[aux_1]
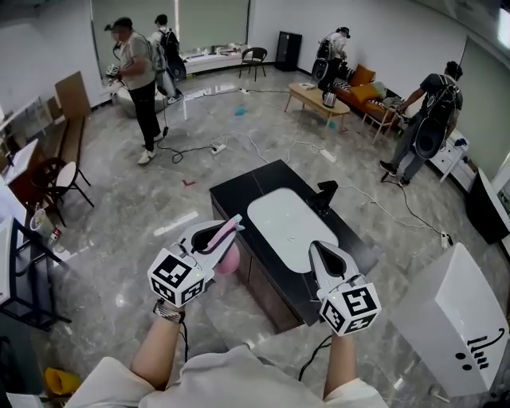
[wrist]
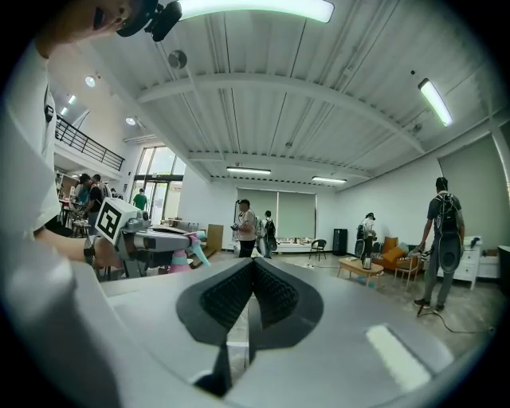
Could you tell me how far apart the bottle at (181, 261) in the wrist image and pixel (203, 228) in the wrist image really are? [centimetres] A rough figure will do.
489cm
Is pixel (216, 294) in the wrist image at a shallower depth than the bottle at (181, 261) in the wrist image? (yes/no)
Yes
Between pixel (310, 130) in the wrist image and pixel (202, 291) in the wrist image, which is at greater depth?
Pixel (310, 130) in the wrist image
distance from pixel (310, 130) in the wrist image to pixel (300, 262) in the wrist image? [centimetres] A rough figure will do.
360cm
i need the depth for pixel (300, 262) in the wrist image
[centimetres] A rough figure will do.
345cm
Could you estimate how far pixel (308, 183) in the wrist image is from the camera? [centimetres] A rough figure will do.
496cm
